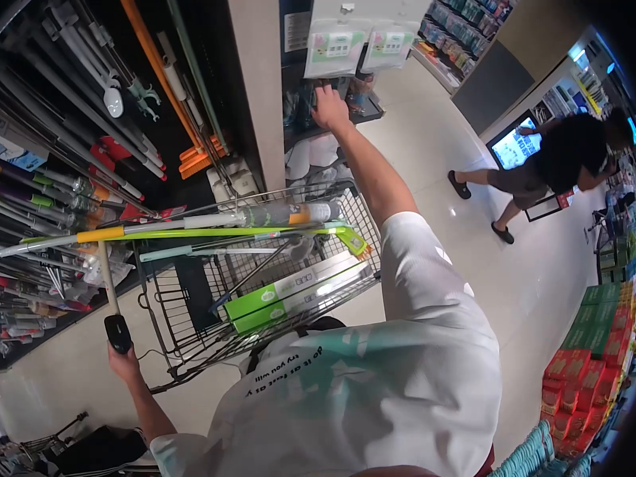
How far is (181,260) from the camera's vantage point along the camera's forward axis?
746mm

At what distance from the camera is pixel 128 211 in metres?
0.879

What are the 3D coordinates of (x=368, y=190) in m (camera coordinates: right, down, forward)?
(0.084, -0.080, 0.397)

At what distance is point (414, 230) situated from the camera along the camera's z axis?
30.8 cm

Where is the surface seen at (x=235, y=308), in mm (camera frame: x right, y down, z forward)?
(-288, 248, 805)

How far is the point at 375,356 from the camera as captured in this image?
0.891 ft

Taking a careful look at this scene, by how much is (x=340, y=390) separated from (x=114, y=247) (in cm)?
116.1

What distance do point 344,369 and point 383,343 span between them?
0.074m

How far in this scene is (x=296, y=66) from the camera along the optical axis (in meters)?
0.479

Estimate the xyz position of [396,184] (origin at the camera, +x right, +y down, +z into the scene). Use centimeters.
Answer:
(12.6, -8.6, 36.8)

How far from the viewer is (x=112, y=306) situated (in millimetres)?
474

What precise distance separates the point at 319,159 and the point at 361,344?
841 mm

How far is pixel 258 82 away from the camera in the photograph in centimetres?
40.5

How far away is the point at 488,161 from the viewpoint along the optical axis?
190.8cm

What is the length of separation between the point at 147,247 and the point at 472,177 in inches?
82.32

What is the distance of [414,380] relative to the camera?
0.652 ft

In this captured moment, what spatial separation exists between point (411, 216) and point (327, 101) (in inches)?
14.32

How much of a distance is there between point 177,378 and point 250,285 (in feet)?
1.820
